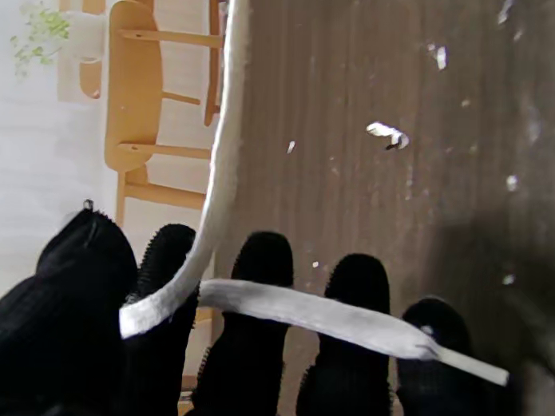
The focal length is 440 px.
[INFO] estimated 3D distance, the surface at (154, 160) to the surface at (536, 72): 35.0 centimetres
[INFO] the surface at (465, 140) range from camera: 14.1 centimetres
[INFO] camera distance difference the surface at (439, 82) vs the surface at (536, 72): 3.1 centimetres
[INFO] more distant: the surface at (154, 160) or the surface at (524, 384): the surface at (154, 160)
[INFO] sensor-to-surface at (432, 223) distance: 15.2 centimetres
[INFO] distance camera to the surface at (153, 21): 41.4 centimetres
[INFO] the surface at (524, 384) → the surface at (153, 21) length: 41.3 centimetres
